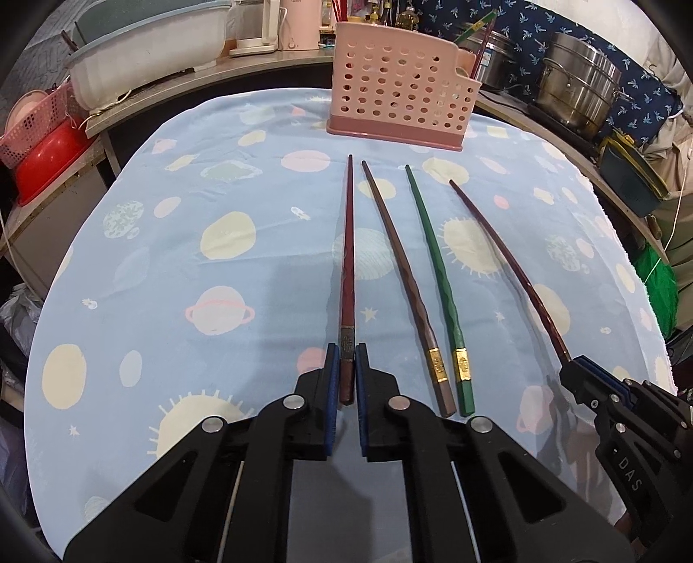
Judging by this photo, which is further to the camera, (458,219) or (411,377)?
(458,219)

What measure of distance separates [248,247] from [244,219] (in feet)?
0.10

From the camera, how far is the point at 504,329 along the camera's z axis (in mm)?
159

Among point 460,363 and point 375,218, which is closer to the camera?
point 460,363

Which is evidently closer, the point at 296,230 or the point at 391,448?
the point at 391,448

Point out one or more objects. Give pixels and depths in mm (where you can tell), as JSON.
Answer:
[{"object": "white basin", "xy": [147, 56]}, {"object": "pink perforated utensil holder", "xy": [399, 87], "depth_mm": 241}, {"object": "brown chopstick", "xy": [410, 282], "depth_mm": 171}, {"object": "dark red chopstick", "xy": [348, 259], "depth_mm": 176}, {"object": "blue planet-print cloth", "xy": [173, 259], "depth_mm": 167}, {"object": "green chopstick", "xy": [439, 268], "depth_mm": 180}]

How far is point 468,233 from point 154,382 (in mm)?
255

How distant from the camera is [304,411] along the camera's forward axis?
7.5cm

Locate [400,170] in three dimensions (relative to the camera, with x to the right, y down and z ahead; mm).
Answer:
(55, -115, 255)

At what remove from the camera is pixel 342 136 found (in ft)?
0.95

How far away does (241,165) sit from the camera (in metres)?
0.24

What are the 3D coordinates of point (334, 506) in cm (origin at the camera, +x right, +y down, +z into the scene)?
(-0.6, 10.8, 9.4)

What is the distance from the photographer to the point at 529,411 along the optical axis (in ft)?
0.41

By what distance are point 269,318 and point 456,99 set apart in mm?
320

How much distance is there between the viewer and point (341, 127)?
286mm

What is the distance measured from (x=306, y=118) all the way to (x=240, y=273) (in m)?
0.26

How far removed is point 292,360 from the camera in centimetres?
13.7

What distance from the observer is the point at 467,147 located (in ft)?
1.04
